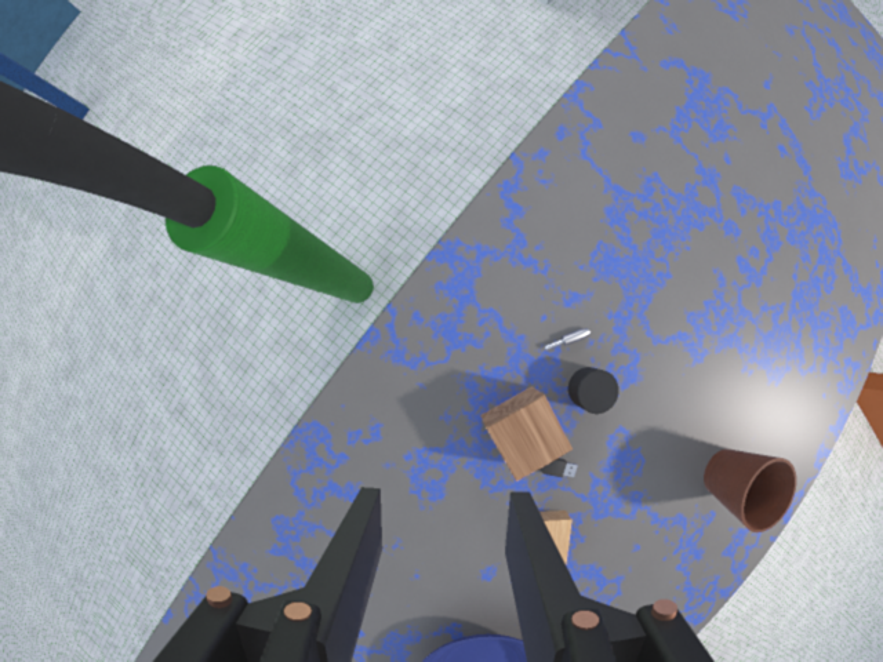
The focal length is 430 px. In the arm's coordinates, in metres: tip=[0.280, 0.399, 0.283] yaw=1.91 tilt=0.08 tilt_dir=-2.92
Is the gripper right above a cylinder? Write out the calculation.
Cylinder: at (593, 389)
Where the gripper would land: (445, 394)
Error right in the picture ≈ 0.124 m
Error up in the picture ≈ 0.009 m
Picture right, in the arm's axes = (cos(yaw), sin(yaw)) = (cos(1.91), sin(1.91)) = (-0.333, 0.943)
Picture up, in the arm's axes = (-sin(yaw), cos(yaw)) = (-0.943, -0.333)
Move = error right × picture right + error up × picture up = 0.124 × (-0.333, 0.943) + 0.009 × (-0.943, -0.333) = (-0.050, 0.114) m
Goal = tip + move = (0.280, 0.399) + (-0.050, 0.114) = (0.230, 0.513) m
Distance to move = √((-0.050)² + 0.114²) = 0.124 m
Lined up (within 0.02 m)? 0.124 ≥ 0.02, so no
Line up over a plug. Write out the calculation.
Plug: at (570, 338)
Where the gripper would land: (445, 394)
Error right in the picture ≈ 0.108 m
Error up in the picture ≈ 0.052 m
Picture right, in the arm's axes = (cos(yaw), sin(yaw)) = (cos(1.91), sin(1.91)) = (-0.333, 0.943)
Picture up, in the arm's axes = (-sin(yaw), cos(yaw)) = (-0.943, -0.333)
Move = error right × picture right + error up × picture up = 0.108 × (-0.333, 0.943) + 0.052 × (-0.943, -0.333) = (-0.085, 0.085) m
Goal = tip + move = (0.280, 0.399) + (-0.085, 0.085) = (0.195, 0.484) m
Distance to move = √((-0.085)² + 0.085²) = 0.120 m
Lined up before the move (within 0.02 m)? 0.120 ≥ 0.02, so no
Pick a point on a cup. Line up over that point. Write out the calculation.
Cup: at (765, 491)
Where the gripper would land: (445, 394)
Error right in the picture ≈ 0.325 m
Error up in the picture ≈ -0.099 m
Picture right, in the arm's axes = (cos(yaw), sin(yaw)) = (cos(1.91), sin(1.91)) = (-0.333, 0.943)
Picture up, in the arm's axes = (-sin(yaw), cos(yaw)) = (-0.943, -0.333)
Move = error right × picture right + error up × picture up = 0.325 × (-0.333, 0.943) + (-0.099) × (-0.943, -0.333) = (-0.015, 0.339) m
Goal = tip + move = (0.280, 0.399) + (-0.015, 0.339) = (0.265, 0.738) m
Distance to move = √((-0.015)² + 0.339²) = 0.339 m
Lined up before the move (within 0.02 m)? 0.339 ≥ 0.02, so no
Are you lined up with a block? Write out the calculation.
Block: at (526, 432)
Where the gripper would land: (445, 394)
Error right in the picture ≈ 0.063 m
Error up in the picture ≈ -0.021 m
Picture right, in the arm's axes = (cos(yaw), sin(yaw)) = (cos(1.91), sin(1.91)) = (-0.333, 0.943)
Picture up, in the arm's axes = (-sin(yaw), cos(yaw)) = (-0.943, -0.333)
Move = error right × picture right + error up × picture up = 0.063 × (-0.333, 0.943) + (-0.021) × (-0.943, -0.333) = (-0.001, 0.066) m
Goal = tip + move = (0.280, 0.399) + (-0.001, 0.066) = (0.279, 0.465) m
Distance to move = √((-0.001)² + 0.066²) = 0.066 m
Lined up (within 0.02 m)? 0.066 ≥ 0.02, so no
